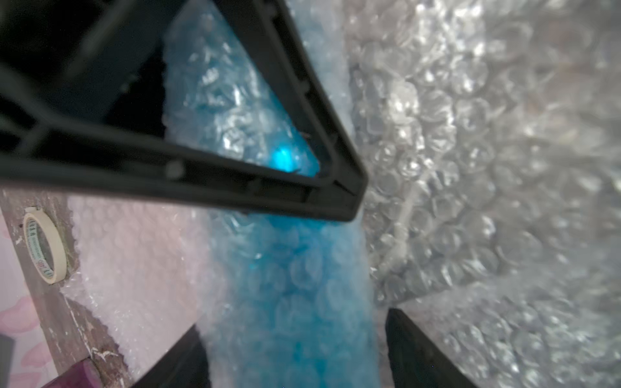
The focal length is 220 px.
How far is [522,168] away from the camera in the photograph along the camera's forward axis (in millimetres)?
80

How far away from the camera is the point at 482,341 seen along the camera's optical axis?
9.4 centimetres

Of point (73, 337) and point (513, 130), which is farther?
point (73, 337)

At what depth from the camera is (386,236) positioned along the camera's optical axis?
0.103 m

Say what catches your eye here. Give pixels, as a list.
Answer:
- bright blue wine bottle (296, 286)

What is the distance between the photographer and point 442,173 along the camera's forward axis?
0.090m

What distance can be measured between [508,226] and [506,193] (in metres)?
0.012

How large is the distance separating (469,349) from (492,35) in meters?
0.120

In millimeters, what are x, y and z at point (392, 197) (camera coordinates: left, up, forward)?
(-41, -1, 99)

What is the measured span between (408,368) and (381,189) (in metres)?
0.065

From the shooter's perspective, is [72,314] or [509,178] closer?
[509,178]

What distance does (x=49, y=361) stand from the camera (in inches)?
15.13

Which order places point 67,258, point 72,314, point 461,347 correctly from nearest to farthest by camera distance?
point 461,347 → point 67,258 → point 72,314

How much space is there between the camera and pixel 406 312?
0.347 feet

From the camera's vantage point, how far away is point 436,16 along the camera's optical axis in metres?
0.082

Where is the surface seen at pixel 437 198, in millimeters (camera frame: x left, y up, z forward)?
(-57, -2, 92)

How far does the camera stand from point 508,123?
0.260ft
